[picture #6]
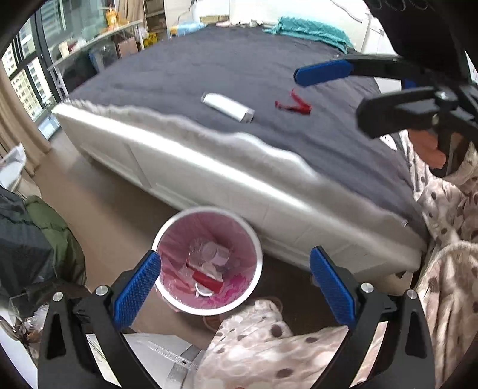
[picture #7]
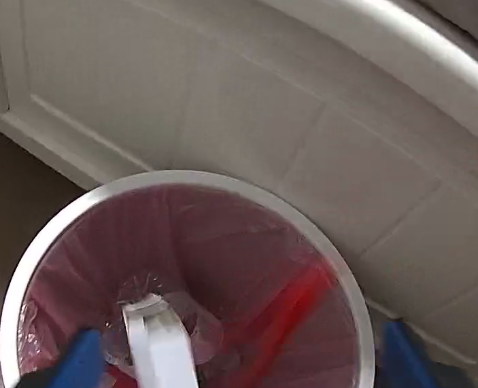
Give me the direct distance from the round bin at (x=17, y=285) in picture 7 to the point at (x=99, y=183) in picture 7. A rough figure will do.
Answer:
21 centimeters
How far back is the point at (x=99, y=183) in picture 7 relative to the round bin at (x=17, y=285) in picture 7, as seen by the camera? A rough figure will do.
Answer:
19 centimeters
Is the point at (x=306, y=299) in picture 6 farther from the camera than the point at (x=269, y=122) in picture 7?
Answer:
Yes
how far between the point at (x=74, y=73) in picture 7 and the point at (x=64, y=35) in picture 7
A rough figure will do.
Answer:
4 centimeters
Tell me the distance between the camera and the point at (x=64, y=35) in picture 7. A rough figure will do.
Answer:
32 centimeters
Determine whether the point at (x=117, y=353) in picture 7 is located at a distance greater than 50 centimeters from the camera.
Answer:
No
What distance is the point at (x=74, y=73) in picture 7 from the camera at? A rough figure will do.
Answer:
36 centimeters
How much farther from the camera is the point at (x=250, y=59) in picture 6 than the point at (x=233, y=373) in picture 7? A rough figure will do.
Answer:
11 centimeters
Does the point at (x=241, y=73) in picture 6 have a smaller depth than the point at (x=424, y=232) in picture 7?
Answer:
No
